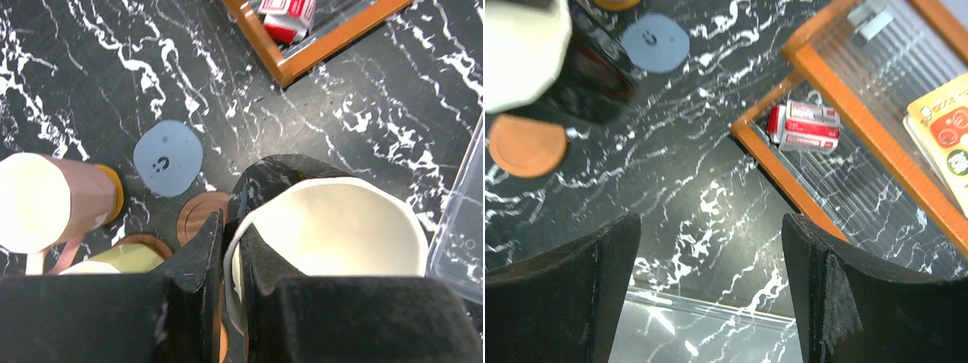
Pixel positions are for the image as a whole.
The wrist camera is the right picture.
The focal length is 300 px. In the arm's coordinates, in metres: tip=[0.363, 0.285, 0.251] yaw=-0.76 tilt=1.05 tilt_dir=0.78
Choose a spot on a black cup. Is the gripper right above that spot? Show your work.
Black cup: at (522, 54)
Going straight down, the gripper lands at: (705, 228)
Gap right in the image ≈ -0.094 m
Gap up in the image ≈ 0.078 m
Image right, in the arm's axes = (cos(yaw), sin(yaw)) = (cos(-0.76), sin(-0.76)) = (0.725, -0.689)
Image up, in the arm's axes = (-sin(yaw), cos(yaw)) = (0.689, 0.725)
Move = gap right * image right + gap up * image up = -0.094 * (0.725, -0.689) + 0.078 * (0.689, 0.725) = (-0.014, 0.121) m
Goal = tip + move = (0.363, 0.285) + (-0.014, 0.121) = (0.349, 0.406) m
Distance to move = sqrt((-0.014)^2 + 0.121^2) = 0.122 m
Lined up (within 0.02 m)? 0.122 >= 0.02, so no
